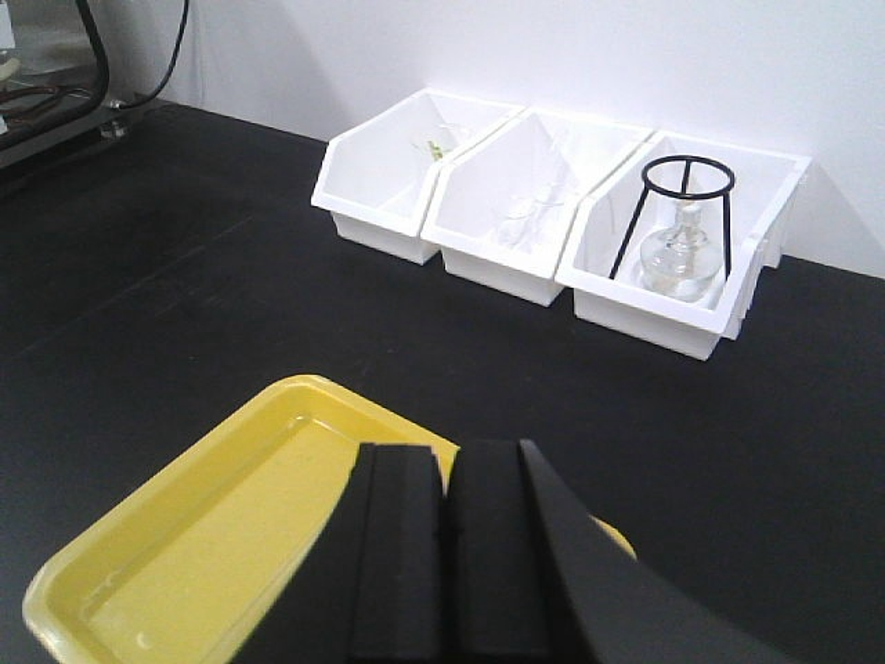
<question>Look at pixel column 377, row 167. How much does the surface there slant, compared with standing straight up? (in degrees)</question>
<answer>Approx. 10 deg.</answer>
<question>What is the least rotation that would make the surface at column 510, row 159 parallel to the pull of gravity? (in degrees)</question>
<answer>Approx. 8 deg.</answer>
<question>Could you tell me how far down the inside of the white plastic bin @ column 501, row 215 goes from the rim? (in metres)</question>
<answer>Approx. 0.104 m.</answer>
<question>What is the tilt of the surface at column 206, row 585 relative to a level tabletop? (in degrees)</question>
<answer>Approx. 1 deg.</answer>
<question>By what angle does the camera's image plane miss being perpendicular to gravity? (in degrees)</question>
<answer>Approx. 51 deg.</answer>
